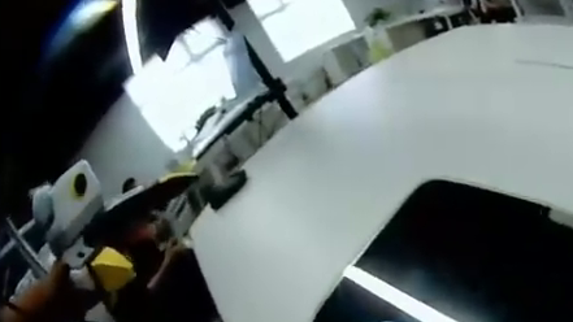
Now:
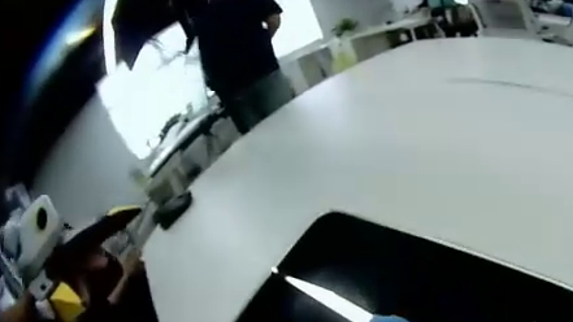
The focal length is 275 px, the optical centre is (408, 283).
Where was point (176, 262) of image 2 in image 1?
[233, 241]
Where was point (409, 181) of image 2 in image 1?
[506, 155]
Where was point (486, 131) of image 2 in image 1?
[566, 113]
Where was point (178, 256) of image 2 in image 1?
[234, 235]
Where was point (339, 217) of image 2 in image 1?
[441, 185]
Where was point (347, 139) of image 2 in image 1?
[423, 115]
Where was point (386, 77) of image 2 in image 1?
[443, 59]
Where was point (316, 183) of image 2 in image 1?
[400, 156]
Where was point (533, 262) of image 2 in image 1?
out of view
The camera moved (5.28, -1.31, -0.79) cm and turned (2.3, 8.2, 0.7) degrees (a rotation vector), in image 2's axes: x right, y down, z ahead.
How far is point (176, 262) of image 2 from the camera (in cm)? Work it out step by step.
Match in image 1: (233, 241)
Lens distortion: too large to triangulate
Estimated depth ~ 28.8 cm
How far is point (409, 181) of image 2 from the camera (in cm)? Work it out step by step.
Match in image 1: (506, 155)
Lens distortion: too large to triangulate
Estimated depth ~ 23.7 cm
